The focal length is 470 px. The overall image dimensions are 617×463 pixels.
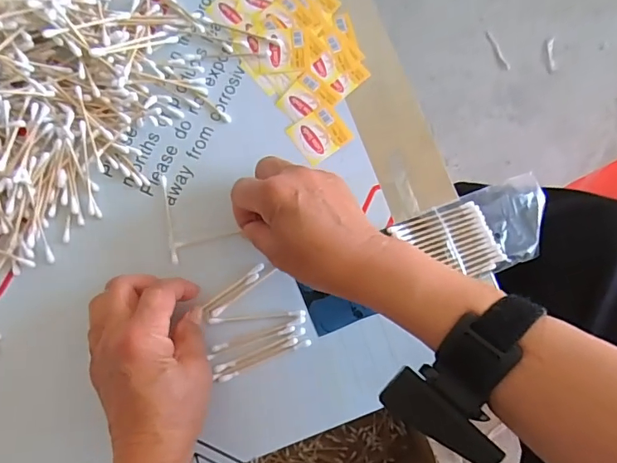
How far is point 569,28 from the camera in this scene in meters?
0.917

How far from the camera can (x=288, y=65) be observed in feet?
1.294

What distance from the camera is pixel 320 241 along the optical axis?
0.947ft

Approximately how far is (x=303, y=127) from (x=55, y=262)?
223 millimetres

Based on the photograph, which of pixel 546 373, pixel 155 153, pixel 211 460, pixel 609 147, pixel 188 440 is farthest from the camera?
pixel 609 147

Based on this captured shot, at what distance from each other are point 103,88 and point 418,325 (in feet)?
1.016

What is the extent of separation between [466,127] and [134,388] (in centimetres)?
78.2

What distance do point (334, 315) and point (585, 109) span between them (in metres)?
0.794

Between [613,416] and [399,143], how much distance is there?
240 mm

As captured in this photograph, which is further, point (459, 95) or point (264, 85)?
point (459, 95)

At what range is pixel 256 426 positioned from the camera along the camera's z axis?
34.0 centimetres

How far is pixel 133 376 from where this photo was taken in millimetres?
276

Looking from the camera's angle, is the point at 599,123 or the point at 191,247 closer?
the point at 191,247

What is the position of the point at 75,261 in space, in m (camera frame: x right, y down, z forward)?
(-0.182, 0.024, 0.365)

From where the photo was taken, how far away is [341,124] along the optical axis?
1.268ft

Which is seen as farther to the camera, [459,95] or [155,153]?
[459,95]

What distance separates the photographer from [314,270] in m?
0.296

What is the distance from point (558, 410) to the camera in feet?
0.742

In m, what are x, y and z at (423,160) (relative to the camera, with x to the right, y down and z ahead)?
(0.094, -0.058, 0.380)

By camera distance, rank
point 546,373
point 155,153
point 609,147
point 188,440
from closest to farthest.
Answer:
1. point 546,373
2. point 188,440
3. point 155,153
4. point 609,147

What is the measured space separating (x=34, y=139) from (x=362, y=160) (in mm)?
256

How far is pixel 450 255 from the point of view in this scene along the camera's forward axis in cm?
36.4

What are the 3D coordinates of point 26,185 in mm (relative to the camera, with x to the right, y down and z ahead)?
(-212, -34, 349)
